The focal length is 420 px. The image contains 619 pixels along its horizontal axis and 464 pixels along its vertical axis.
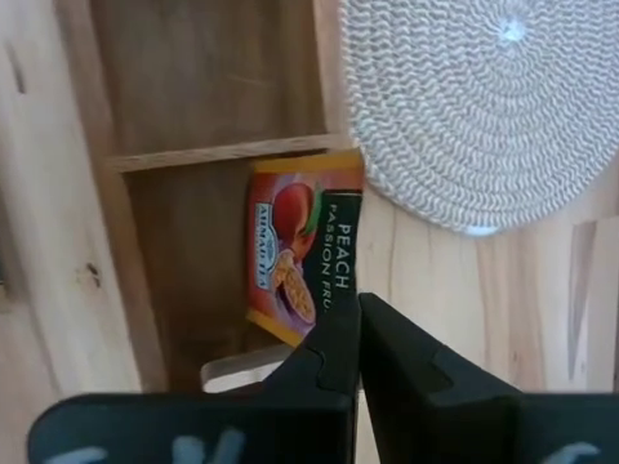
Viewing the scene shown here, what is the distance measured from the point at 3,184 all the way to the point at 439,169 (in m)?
0.181

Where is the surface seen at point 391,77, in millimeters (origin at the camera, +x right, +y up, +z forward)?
(36, 68, 185)

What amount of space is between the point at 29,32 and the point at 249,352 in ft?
0.461

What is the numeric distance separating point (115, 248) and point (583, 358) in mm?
291

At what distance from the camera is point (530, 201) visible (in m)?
0.221

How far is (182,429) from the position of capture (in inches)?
1.44

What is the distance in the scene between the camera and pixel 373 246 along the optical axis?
0.206 meters

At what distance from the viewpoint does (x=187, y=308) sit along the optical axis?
17.5 cm

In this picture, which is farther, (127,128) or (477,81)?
(477,81)

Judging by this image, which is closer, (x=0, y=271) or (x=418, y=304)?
(x=0, y=271)

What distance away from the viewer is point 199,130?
16.4cm

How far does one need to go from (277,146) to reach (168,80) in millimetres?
57

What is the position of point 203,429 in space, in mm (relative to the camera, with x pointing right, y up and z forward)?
(-9, -17, 36)

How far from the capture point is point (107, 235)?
0.406 feet

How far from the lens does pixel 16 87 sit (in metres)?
0.150

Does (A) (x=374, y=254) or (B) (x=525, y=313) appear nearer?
(A) (x=374, y=254)

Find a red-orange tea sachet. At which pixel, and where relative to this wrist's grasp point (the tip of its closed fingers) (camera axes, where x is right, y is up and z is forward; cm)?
(295, 245), offset (-1.7, 1.5, 2.5)

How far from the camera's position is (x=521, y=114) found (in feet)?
0.688
